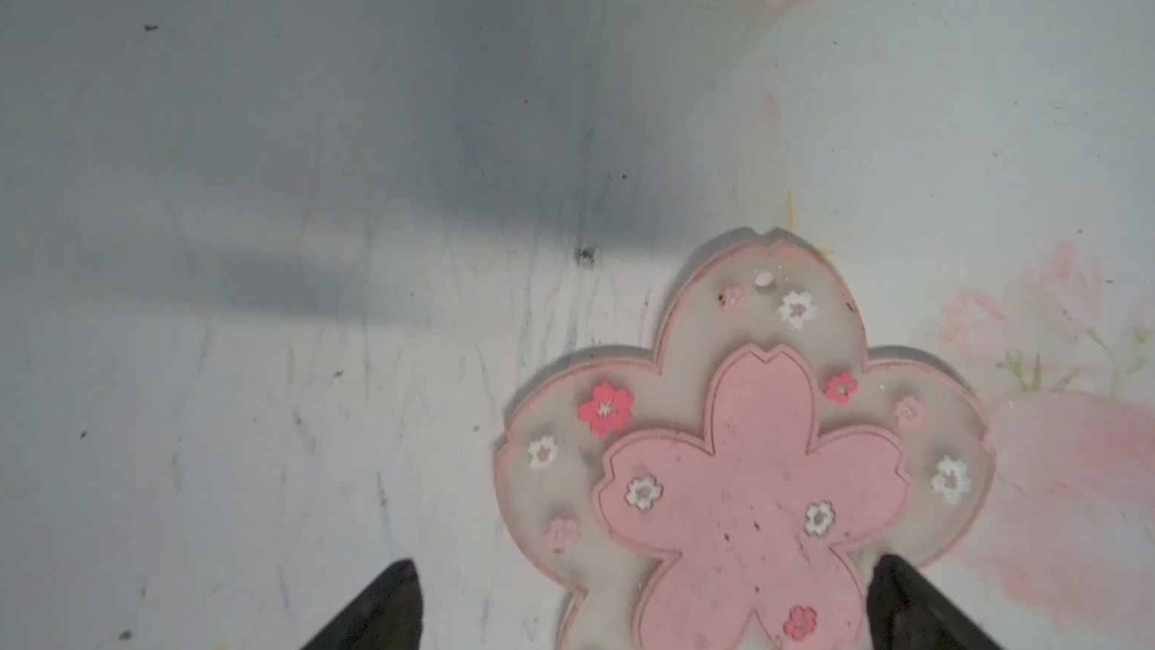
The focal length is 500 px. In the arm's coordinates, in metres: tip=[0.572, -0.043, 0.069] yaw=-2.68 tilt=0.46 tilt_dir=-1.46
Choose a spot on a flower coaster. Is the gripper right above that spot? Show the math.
Flower coaster: at (713, 480)
Going straight down, the gripper lands at: (615, 447)
Offset right in the image ≈ 0.030 m
Offset up in the image ≈ -0.011 m
Image right, in the arm's axes = (cos(yaw), sin(yaw)) = (cos(-2.68), sin(-2.68)) = (-0.895, -0.445)
Image up, in the arm's axes = (-sin(yaw), cos(yaw)) = (0.445, -0.895)
Move = offset right · image right + offset up · image up = 0.030 · (-0.895, -0.445) + (-0.011) · (0.445, -0.895) = (-0.032, -0.004) m
Target = tip + move = (0.572, -0.043) + (-0.032, -0.004) = (0.540, -0.047) m
Distance to move = √((-0.032)² + (-0.004)²) = 0.032 m
Lined up (within 0.02 m)? 0.032 ≥ 0.02, so no
